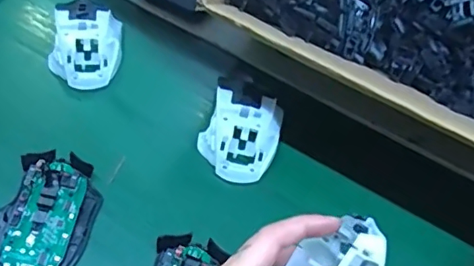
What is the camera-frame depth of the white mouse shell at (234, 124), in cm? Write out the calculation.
Opposite edges: (255, 90), (223, 179)
True size across the line of sight ≈ 8.3 cm
Size in pixels = √((255 - 223)² + (179 - 90)²) = 95 px
Focal length ≈ 520 px
Distance from the camera = focal length · true size / size in pixels = 520 · 8.3 / 95 = 45.4 cm
